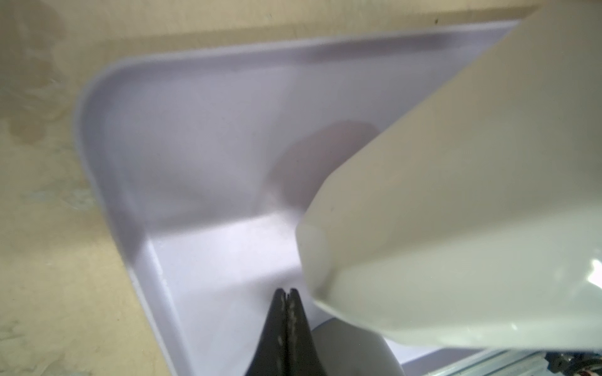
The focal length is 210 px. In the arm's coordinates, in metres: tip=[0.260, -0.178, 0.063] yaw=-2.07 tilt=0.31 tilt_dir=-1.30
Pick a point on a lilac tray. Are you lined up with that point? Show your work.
Lilac tray: at (214, 136)
Spot straight below the gripper: (275, 247)
Error right in the image ≈ -0.032 m
Error up in the image ≈ 0.067 m
Image right, in the arm's axes = (cos(yaw), sin(yaw)) = (cos(-2.07), sin(-2.07)) = (-0.479, -0.878)
Image up, in the arm's axes = (-sin(yaw), cos(yaw)) = (0.878, -0.479)
Move = error right × image right + error up × image up = -0.032 × (-0.479, -0.878) + 0.067 × (0.878, -0.479) = (0.074, -0.004) m
Goal = tip + move = (0.260, -0.178) + (0.074, -0.004) = (0.334, -0.182) m
Length of the move = √(0.074² + (-0.004)²) = 0.074 m
Lined up (within 0.02 m)? 0.074 ≥ 0.02, so no
